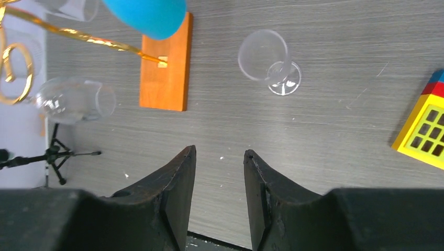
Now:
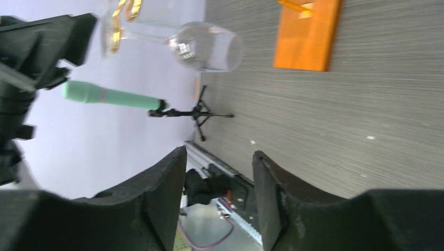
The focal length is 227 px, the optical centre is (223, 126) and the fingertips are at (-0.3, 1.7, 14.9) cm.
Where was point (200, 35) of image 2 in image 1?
[71, 91]
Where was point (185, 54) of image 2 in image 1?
[56, 110]
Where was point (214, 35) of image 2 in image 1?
[85, 89]
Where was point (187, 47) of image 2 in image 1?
[57, 103]
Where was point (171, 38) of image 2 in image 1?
[37, 97]
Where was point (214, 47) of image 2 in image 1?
[87, 99]
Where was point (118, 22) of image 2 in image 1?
out of view
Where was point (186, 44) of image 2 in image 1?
[55, 101]
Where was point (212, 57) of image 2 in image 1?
[85, 109]
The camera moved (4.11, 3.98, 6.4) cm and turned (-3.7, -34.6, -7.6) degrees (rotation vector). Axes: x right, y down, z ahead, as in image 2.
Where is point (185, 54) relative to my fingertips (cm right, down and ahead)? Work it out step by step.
Match in image 1: (56, 110)
Lens distortion: small
Corrected for the turn = (56, 110) rotated by (3.7, 34.6, 7.6) degrees = (219, 90)
Parallax in y = 90 - 54 = 36 px
Pixels from centre = 90 - 126 = -36 px
Depth = (focal length · move down - pixels from centre · move ahead) / parallax = (227 · 3.98 - (-36) · 6.4) / 36 = (903.46 - (-230.4)) / 36 = 1133.86 / 36 = 31.5 cm
Right of the camera = (x - centre x) · depth / focal length = (185 - 223) · 31.5 / 227 = -5.3 cm
Down from the camera = (y - centre y) · depth / focal length = (54 - 126) · 31.5 / 227 = -10.0 cm
From the fingertips = (right, down, depth) - fingertips = (-5.3, -10.0, 31.5) - (-0.3, 1.7, 14.9) = (-5.0, -11.7, 16.6) cm
Is that point where the fingertips would close? no
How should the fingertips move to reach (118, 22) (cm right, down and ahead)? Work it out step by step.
Match in image 1: out of view, so can't triangulate
Depth ≈ 25.9 cm
Right of the camera ≈ -12.1 cm
Down from the camera ≈ -12.0 cm
From the fingertips = (right, down, depth) - fingertips = (-12.1, -12.0, 25.9) - (-0.3, 1.7, 14.9) = (-11.8, -13.7, 11.0) cm
Is that point where the fingertips would close? no
